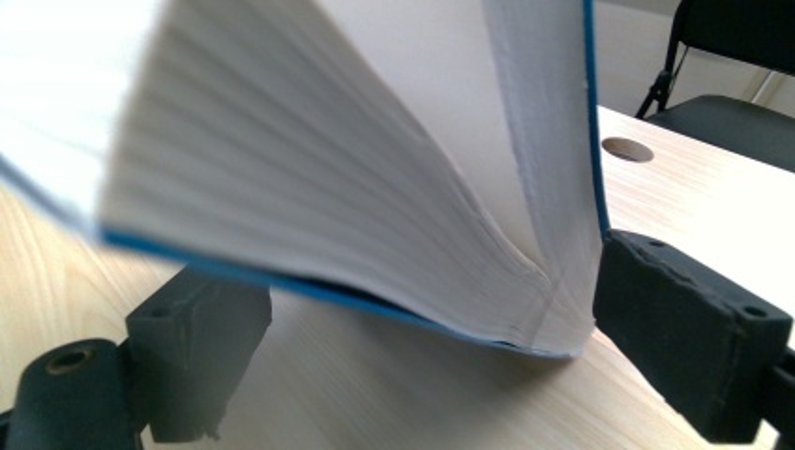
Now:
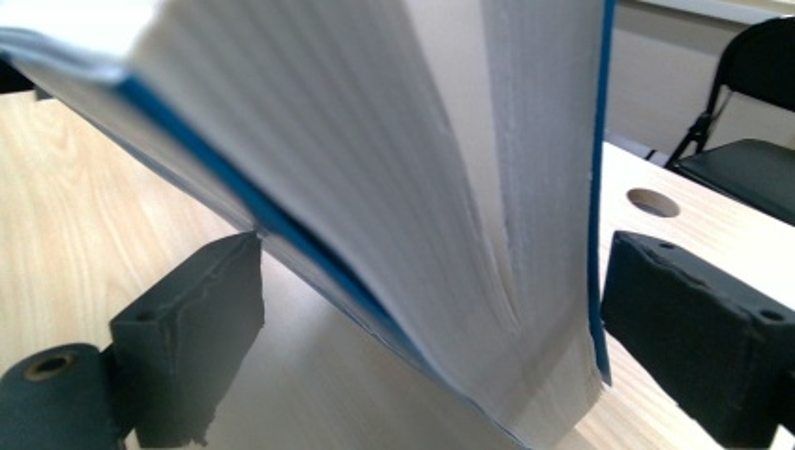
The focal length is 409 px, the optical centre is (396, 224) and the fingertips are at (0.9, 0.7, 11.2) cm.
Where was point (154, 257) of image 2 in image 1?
[134, 268]
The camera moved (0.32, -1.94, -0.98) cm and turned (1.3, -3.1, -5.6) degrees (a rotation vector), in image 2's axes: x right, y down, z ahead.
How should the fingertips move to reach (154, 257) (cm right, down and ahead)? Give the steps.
In image 1: (134, 268)
Lens distortion: small
With the camera's turn undone = (134, 268) rotated by (-1.3, 3.1, 5.6) degrees = (160, 252)
Disparity in x = 160 - 154 = 6 px, too small to triangulate
Depth ~ 29.1 cm
Right of the camera ~ -17.4 cm
Down from the camera ~ 2.4 cm
Offset = (right, down, depth) - fingertips = (-17.4, 2.4, 29.1) - (0.9, 0.7, 11.2) = (-18.3, 1.7, 17.9) cm
Between the fingers? no
